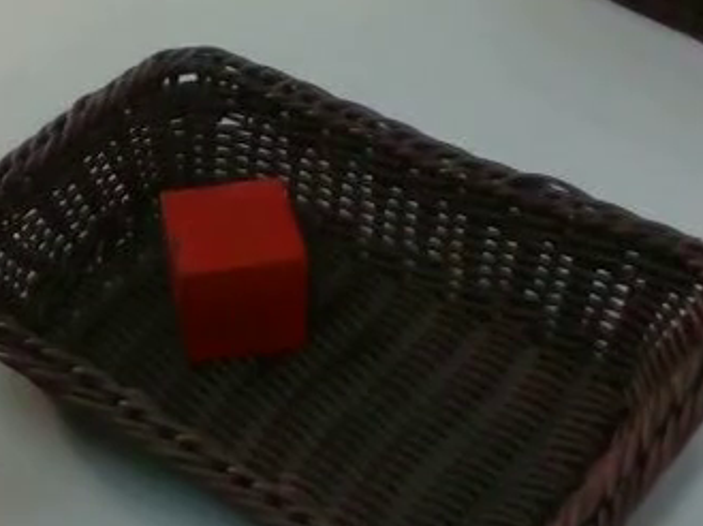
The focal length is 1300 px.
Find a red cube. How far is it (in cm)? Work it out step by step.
Position in the image: (236, 246)
Opposite edges: (228, 185), (249, 355)
Size in pixels = sqrt((249 - 228)**2 + (355 - 185)**2) = 171 px
True size ~ 6.8 cm
Distance = focal length * true size / size in pixels = 1300 * 6.8 / 171 = 51.7 cm
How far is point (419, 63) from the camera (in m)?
0.675
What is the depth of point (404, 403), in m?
0.506
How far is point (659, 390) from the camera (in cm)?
45.2
